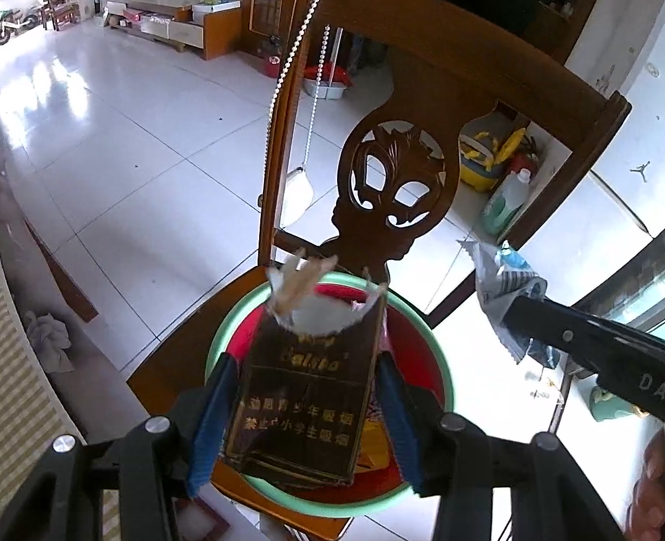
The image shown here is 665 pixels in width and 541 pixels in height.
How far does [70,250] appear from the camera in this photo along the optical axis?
970mm

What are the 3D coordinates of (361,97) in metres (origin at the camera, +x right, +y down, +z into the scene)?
(0.194, -1.077, 1.885)

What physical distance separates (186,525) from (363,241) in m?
0.447

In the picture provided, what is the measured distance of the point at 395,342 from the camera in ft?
1.248

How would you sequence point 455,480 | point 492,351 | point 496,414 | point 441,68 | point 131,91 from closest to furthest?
point 455,480
point 441,68
point 496,414
point 492,351
point 131,91

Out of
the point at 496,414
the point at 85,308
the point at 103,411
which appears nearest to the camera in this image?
the point at 103,411

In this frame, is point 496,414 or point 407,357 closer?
point 407,357

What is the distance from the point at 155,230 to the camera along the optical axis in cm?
110.2

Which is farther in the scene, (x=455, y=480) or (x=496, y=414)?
(x=496, y=414)

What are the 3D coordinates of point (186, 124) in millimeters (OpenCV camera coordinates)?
(-727, -745, 1459)

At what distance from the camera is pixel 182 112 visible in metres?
1.511

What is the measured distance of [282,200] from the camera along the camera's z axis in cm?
56.4

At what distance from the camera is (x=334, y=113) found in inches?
67.64

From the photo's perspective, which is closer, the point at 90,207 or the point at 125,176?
the point at 90,207

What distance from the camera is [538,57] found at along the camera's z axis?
250mm

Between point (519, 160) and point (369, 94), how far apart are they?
42.12 inches

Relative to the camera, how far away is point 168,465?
0.206 ft

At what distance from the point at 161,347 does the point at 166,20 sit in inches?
101.38

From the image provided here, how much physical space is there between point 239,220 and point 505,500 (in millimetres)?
1435

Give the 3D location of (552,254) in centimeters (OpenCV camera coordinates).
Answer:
(96.3, -7.3, 122.3)

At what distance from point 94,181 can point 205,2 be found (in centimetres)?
163.9

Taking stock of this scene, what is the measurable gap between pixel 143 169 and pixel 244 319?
1302mm

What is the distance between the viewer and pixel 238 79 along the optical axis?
1775 millimetres
